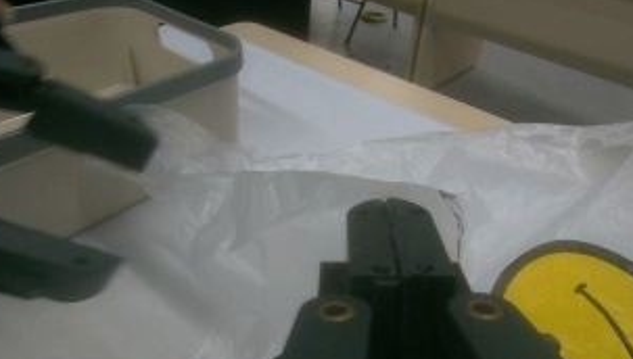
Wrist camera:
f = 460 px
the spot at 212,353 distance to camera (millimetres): 245
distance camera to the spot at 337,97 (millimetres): 485
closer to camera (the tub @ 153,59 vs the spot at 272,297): spot at 272,297
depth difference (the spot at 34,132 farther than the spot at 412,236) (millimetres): 78
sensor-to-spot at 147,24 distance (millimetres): 441
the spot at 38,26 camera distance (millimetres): 412
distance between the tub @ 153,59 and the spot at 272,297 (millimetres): 288
